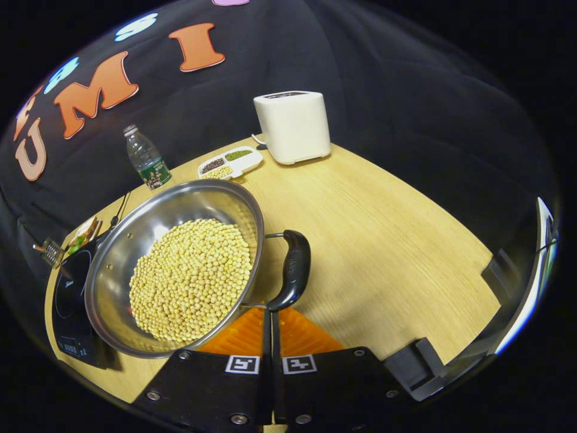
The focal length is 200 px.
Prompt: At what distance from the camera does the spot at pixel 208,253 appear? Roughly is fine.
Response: ~9 inches

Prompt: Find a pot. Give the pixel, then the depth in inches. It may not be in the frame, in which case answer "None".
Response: 177,270, 9 inches

